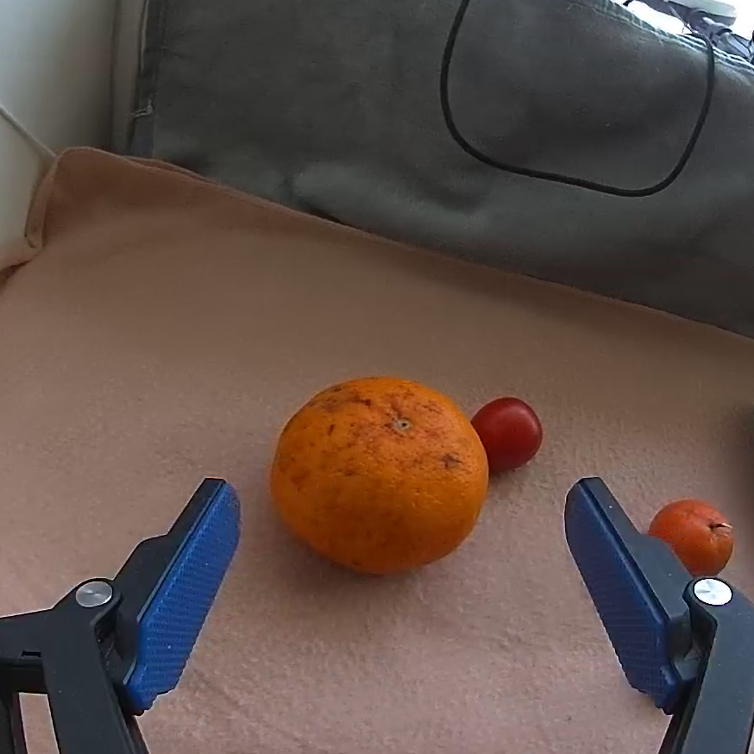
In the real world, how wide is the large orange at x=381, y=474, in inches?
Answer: It measures about 2.6 in.
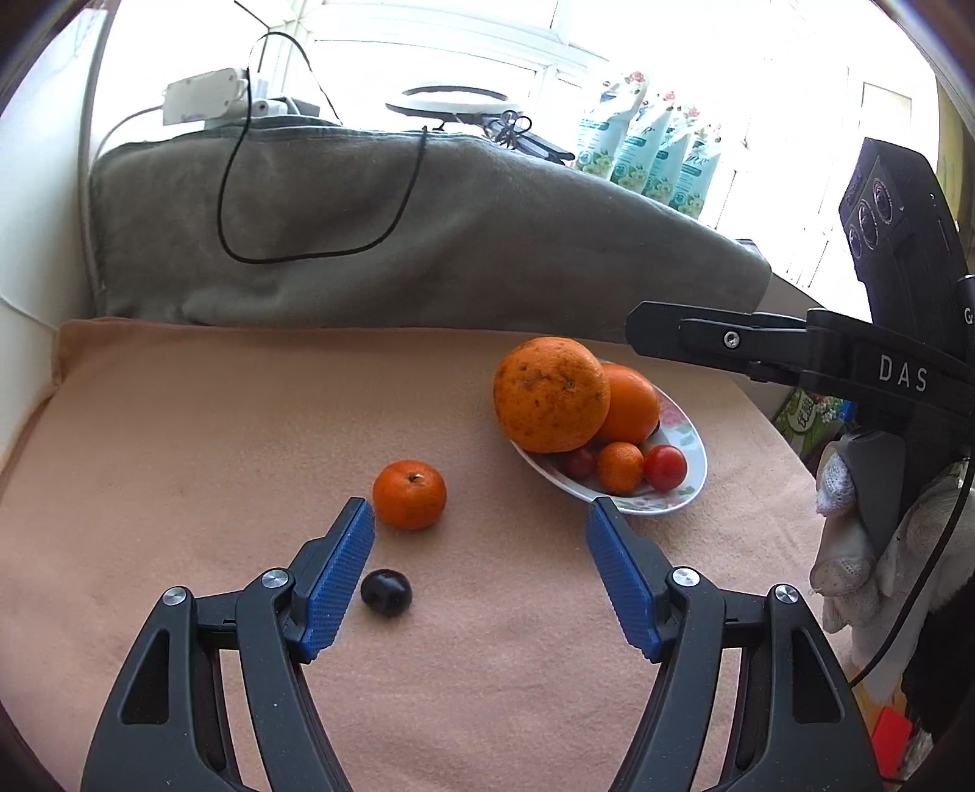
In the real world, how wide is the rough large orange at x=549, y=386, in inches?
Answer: It measures about 2.8 in.
